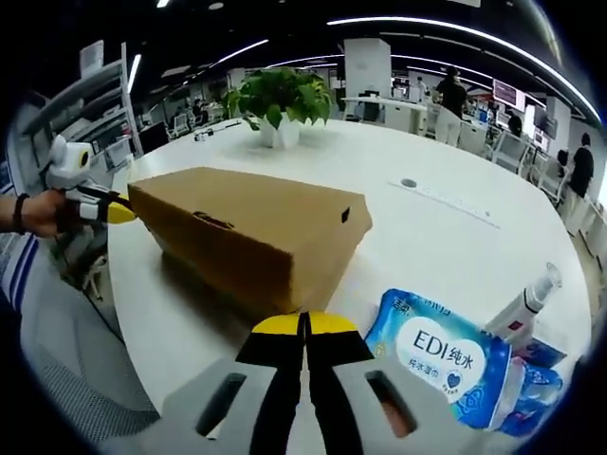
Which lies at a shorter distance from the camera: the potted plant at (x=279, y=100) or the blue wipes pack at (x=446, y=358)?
the blue wipes pack
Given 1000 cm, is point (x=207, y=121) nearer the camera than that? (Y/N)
Y
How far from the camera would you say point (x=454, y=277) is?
21.5 cm
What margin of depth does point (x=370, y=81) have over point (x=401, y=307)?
391.9 cm
